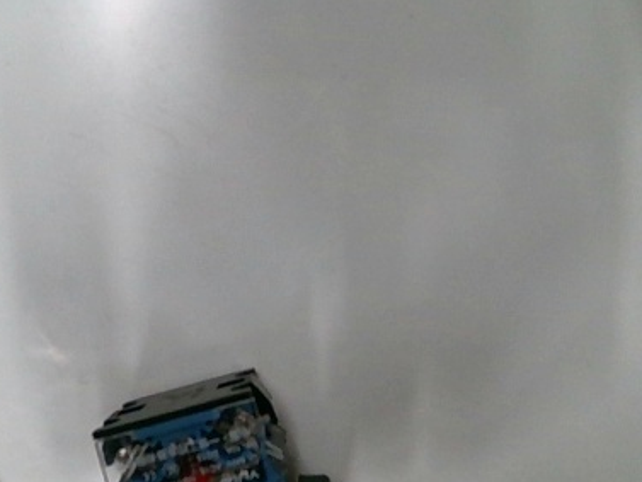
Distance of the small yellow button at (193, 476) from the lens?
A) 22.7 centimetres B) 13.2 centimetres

B) 13.2 centimetres

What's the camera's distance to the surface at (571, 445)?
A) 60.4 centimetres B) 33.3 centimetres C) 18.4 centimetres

C) 18.4 centimetres

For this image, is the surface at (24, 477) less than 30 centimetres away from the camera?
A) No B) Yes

B) Yes

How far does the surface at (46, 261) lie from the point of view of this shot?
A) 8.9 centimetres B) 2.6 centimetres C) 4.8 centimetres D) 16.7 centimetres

D) 16.7 centimetres

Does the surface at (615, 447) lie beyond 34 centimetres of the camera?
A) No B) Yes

A) No

